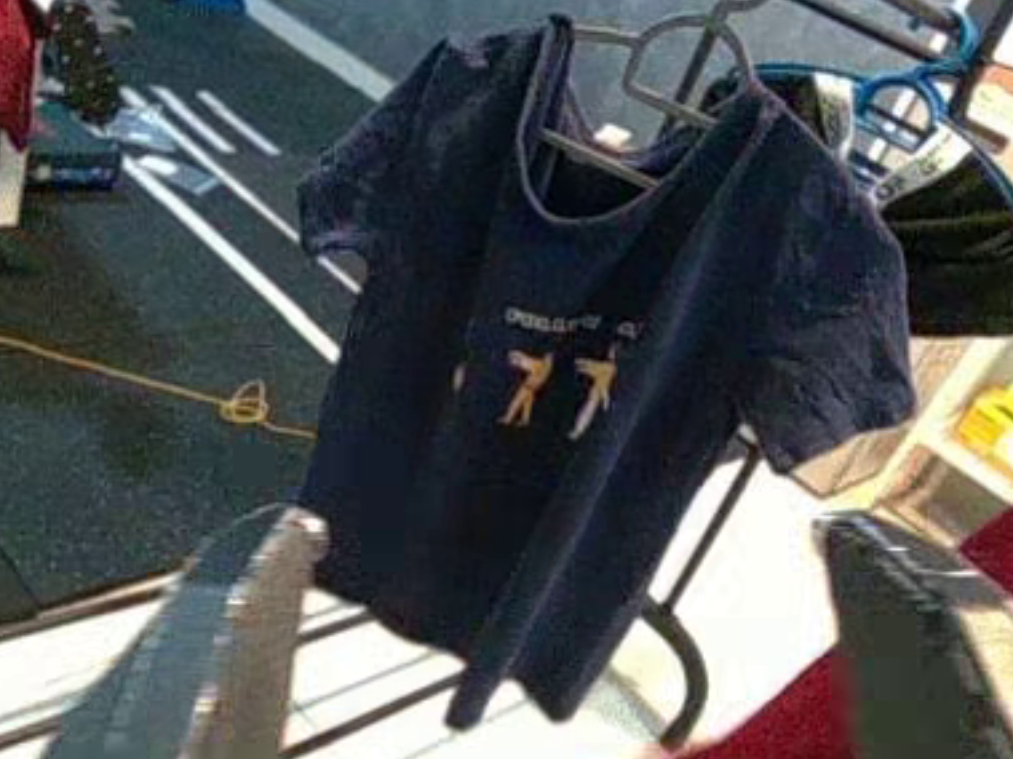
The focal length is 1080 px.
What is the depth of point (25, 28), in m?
1.361
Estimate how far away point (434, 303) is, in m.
0.783
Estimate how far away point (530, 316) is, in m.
0.762
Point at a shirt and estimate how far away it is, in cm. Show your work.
Location: (570, 332)
Edge pixels: (362, 127), (688, 495)
Apparent size = sqrt((688 - 362)^2 + (495 - 127)^2) = 492 px
Actual size: about 36.5 cm
Distance = focal length * actual size / apparent size = 1080 * 36.5 / 492 = 80.1 cm
